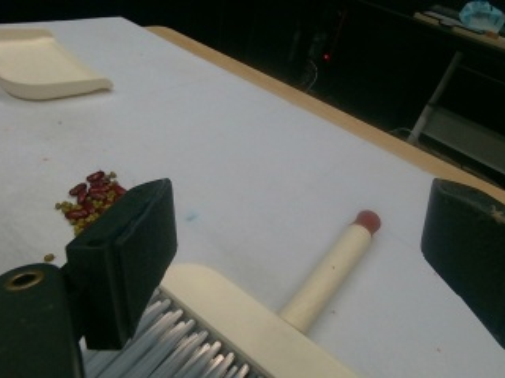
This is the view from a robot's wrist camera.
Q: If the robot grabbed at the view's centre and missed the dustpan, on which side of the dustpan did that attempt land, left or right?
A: Right
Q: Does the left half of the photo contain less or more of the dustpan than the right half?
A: More
